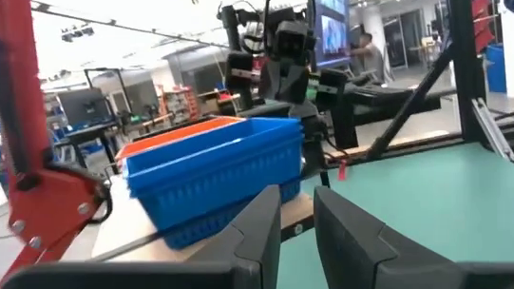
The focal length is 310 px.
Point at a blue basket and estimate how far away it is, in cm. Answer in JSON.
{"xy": [194, 176], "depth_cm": 22.1}
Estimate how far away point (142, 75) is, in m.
4.81
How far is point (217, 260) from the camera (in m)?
0.06
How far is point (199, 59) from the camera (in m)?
4.82
